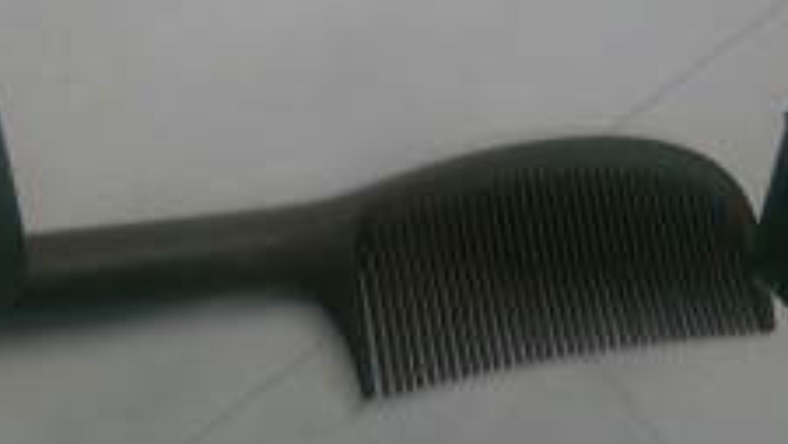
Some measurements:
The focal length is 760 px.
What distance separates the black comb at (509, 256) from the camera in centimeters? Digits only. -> 17.8
